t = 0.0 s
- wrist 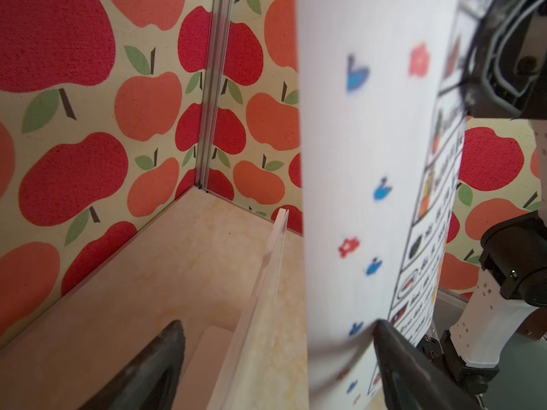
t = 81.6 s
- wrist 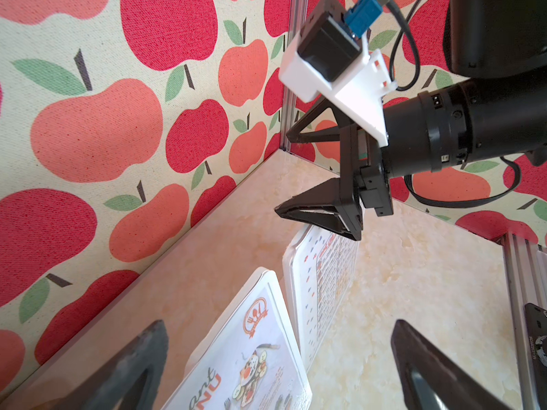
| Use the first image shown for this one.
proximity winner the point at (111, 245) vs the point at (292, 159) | the point at (111, 245) |
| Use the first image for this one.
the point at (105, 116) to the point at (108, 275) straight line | 29 cm |
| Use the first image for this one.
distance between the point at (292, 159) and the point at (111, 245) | 50 cm |
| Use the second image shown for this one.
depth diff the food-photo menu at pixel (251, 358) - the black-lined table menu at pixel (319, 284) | -10 cm |
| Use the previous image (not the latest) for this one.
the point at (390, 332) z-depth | 8 cm |
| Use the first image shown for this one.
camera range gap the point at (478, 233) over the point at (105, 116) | 24 cm |
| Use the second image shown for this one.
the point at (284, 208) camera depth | 22 cm |
